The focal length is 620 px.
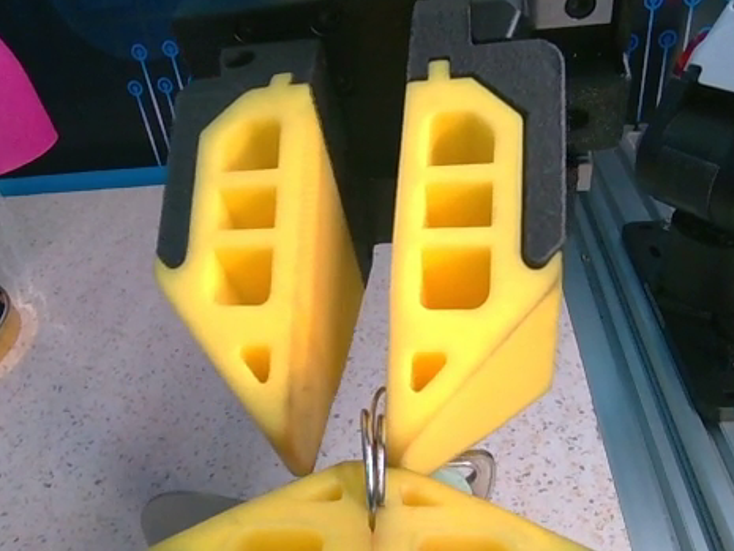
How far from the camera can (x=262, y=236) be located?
0.100 metres

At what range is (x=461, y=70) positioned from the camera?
0.102m

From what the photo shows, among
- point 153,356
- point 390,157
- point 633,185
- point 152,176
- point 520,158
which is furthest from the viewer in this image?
point 152,176

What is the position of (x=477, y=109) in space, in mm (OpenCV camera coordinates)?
(18, -27, 99)

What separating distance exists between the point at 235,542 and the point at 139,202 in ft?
2.086

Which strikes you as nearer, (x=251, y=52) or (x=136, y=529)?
(x=251, y=52)

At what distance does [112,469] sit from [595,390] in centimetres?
29.3

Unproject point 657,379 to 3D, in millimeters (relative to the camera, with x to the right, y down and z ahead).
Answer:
(176, 63, 370)

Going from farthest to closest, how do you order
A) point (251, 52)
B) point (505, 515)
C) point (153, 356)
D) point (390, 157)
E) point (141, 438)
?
1. point (153, 356)
2. point (141, 438)
3. point (390, 157)
4. point (251, 52)
5. point (505, 515)

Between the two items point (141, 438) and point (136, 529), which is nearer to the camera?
point (136, 529)

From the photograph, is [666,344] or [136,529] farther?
[666,344]

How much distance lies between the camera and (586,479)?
318 millimetres

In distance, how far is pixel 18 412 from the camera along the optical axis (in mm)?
412

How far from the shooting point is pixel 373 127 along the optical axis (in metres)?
0.136

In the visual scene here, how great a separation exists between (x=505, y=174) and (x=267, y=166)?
0.044m

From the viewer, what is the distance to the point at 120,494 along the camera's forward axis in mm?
347

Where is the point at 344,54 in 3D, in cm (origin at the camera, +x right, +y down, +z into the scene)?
(-0.4, -4.4, 12.3)

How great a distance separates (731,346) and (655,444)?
3.22 inches

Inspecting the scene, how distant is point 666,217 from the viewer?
0.507 m

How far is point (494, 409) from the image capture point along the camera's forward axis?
9.5 cm

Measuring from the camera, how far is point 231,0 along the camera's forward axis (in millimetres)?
122

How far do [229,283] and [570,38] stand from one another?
86 millimetres

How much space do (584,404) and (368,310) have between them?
167 mm
